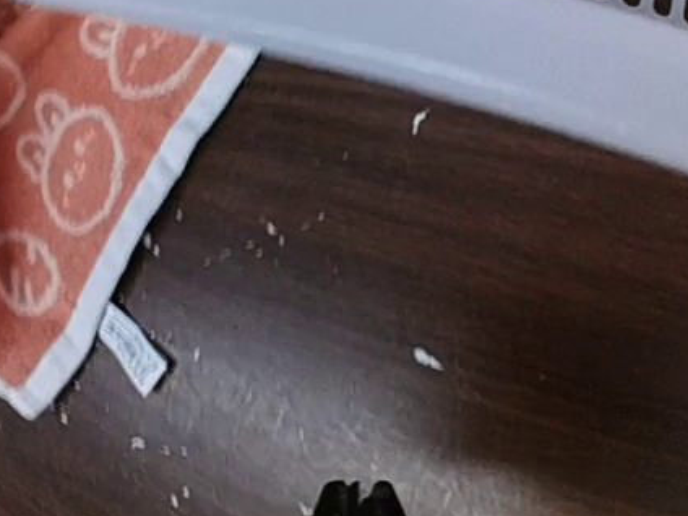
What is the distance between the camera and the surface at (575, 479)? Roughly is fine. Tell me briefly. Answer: The distance from the camera to the surface at (575, 479) is 14 cm.
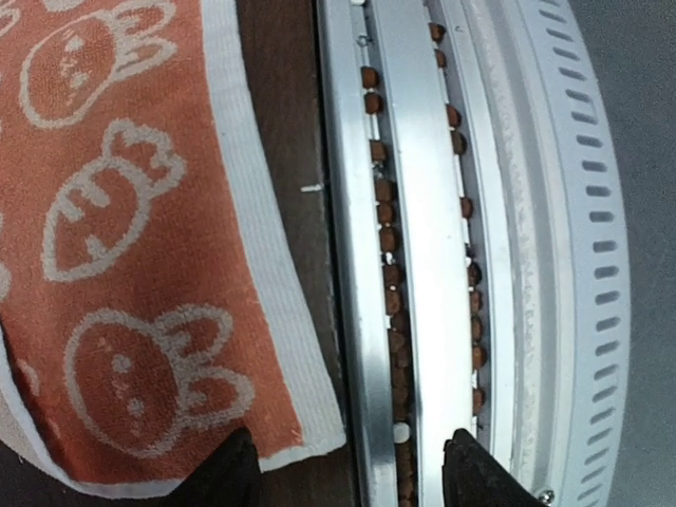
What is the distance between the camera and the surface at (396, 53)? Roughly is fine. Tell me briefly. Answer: The distance from the camera to the surface at (396, 53) is 11 cm.
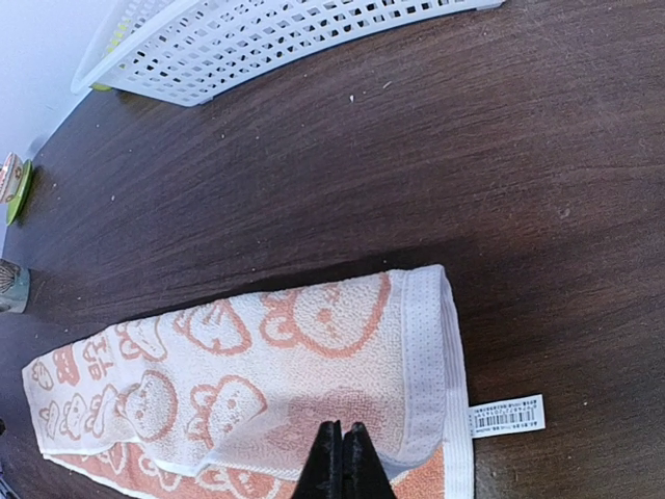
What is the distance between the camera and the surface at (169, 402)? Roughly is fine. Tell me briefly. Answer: The distance from the camera to the surface at (169, 402) is 20 cm.
